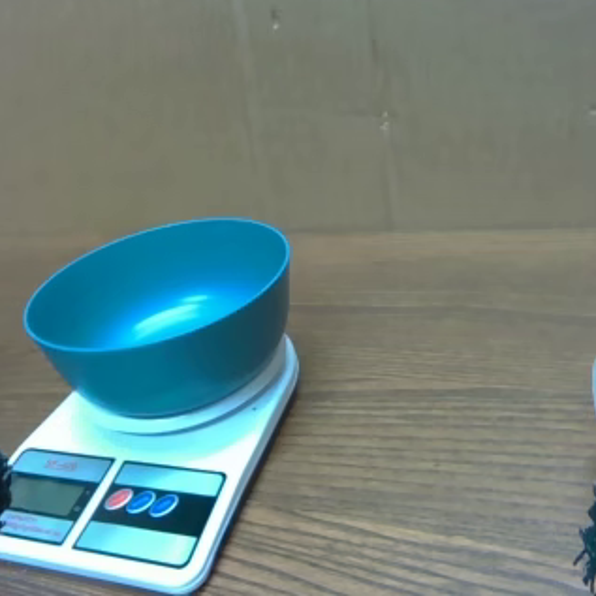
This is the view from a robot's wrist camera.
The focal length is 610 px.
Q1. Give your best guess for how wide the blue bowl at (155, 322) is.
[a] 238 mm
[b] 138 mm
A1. b

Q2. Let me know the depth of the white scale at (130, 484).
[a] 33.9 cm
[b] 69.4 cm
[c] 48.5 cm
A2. a

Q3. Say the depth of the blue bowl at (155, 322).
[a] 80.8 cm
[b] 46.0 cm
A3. b

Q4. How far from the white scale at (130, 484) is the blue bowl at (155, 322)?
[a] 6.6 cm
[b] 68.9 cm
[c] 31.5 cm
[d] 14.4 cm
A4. d

